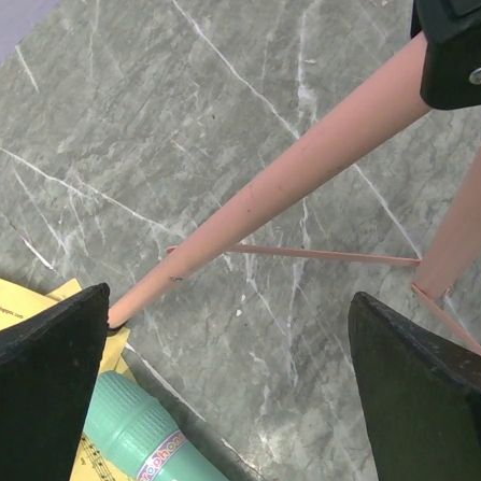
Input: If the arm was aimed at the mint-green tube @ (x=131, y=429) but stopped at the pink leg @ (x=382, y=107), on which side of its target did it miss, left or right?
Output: Right.
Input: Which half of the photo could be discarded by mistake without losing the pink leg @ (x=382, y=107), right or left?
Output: Left.
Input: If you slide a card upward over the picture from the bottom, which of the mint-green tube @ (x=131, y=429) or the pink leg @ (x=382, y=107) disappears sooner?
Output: The mint-green tube.
